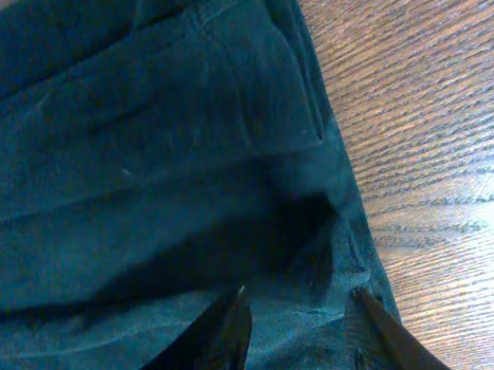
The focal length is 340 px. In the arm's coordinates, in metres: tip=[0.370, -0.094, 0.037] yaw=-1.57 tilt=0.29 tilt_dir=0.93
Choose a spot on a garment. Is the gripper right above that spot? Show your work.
Garment: at (159, 190)
Spot straight below the gripper: (320, 244)
Gap right in the image ~ -0.069 m
Gap up in the image ~ 0.016 m
Image right, in the arm's axes = (cos(yaw), sin(yaw)) = (cos(-1.57), sin(-1.57)) = (0.001, -1.000)
Image up, in the arm's axes = (-sin(yaw), cos(yaw)) = (1.000, 0.001)
Move = gap right * image right + gap up * image up = -0.069 * (0.001, -1.000) + 0.016 * (1.000, 0.001) = (0.016, 0.069) m
New position = tip + move = (0.370, -0.094) + (0.016, 0.069) = (0.386, -0.025) m
Distance to move = sqrt(0.016**2 + 0.069**2) = 0.071 m
Lined up (within 0.02 m)? 0.071 >= 0.02, so no
